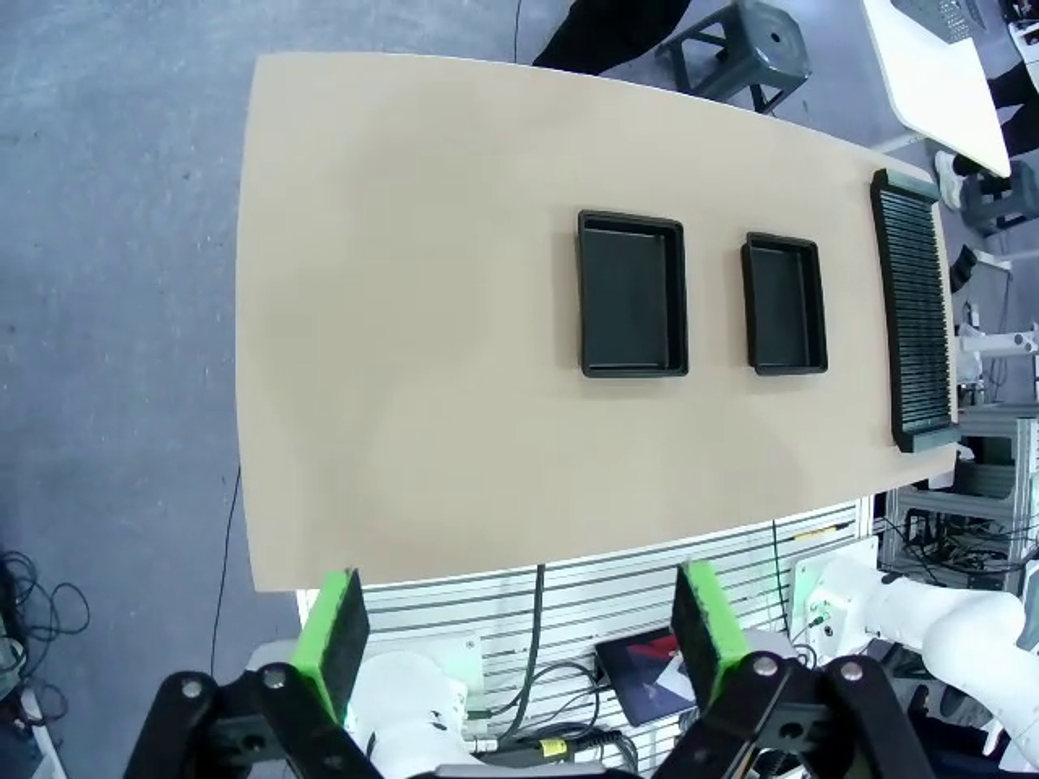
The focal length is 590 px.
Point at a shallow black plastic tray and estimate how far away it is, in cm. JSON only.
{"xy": [629, 255], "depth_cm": 68.1}
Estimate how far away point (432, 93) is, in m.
0.602
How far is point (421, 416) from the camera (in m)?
0.605
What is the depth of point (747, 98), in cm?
184.1
